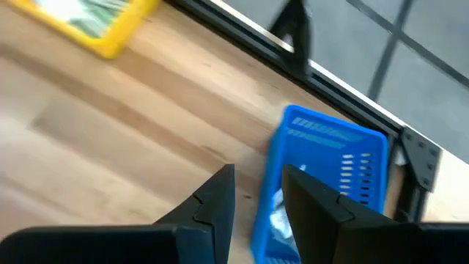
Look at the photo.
### Pulling the blue bin seen at (x=334, y=149) toward the side edge of the photo it's farthest from: left or right?
left

### If the yellow plastic bin seen at (x=106, y=45) gets towed away from the middle of the image, which side goes last, left or right?
right

